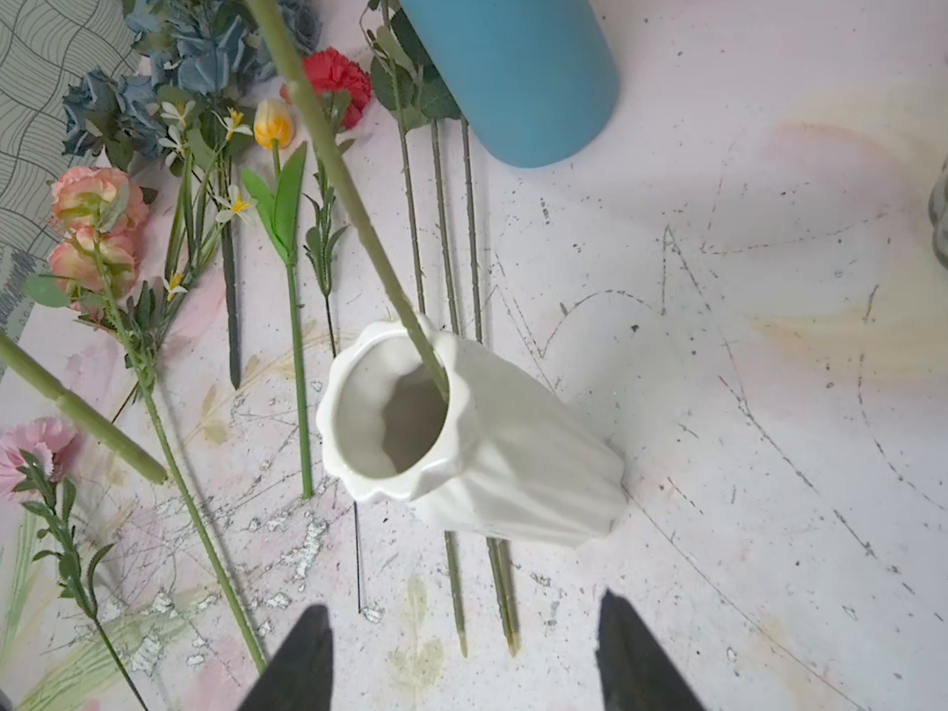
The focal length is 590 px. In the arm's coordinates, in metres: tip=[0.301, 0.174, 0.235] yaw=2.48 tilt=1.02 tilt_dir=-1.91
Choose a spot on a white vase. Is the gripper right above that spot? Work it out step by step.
White vase: at (497, 463)
Going straight down, the gripper lands at: (677, 629)
Offset right in the image ≈ -0.023 m
Offset up in the image ≈ 0.041 m
Image right, in the arm's axes = (cos(yaw), sin(yaw)) = (cos(2.48), sin(2.48)) = (-0.789, 0.614)
Image up, in the arm's axes = (-sin(yaw), cos(yaw)) = (-0.614, -0.789)
Move = offset right · image right + offset up · image up = -0.023 · (-0.789, 0.614) + 0.041 · (-0.614, -0.789) = (-0.007, -0.046) m
Goal = tip + move = (0.301, 0.174) + (-0.007, -0.046) = (0.294, 0.128) m
Length of the move = √((-0.007)² + (-0.046)²) = 0.047 m
Lined up (within 0.02 m)? 0.047 ≥ 0.02, so no
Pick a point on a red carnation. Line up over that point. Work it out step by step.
Red carnation: at (334, 75)
Going straight down, the gripper lands at: (677, 629)
Offset right in the image ≈ -0.191 m
Offset up in the image ≈ 0.351 m
Image right, in the arm's axes = (cos(yaw), sin(yaw)) = (cos(2.48), sin(2.48)) = (-0.789, 0.614)
Image up, in the arm's axes = (-sin(yaw), cos(yaw)) = (-0.614, -0.789)
Move = offset right · image right + offset up · image up = -0.191 · (-0.789, 0.614) + 0.351 · (-0.614, -0.789) = (-0.065, -0.394) m
Goal = tip + move = (0.301, 0.174) + (-0.065, -0.394) = (0.236, -0.220) m
Length of the move = √((-0.065)² + (-0.394)²) = 0.399 m
Lined up before moving (within 0.02 m)? 0.399 ≥ 0.02, so no
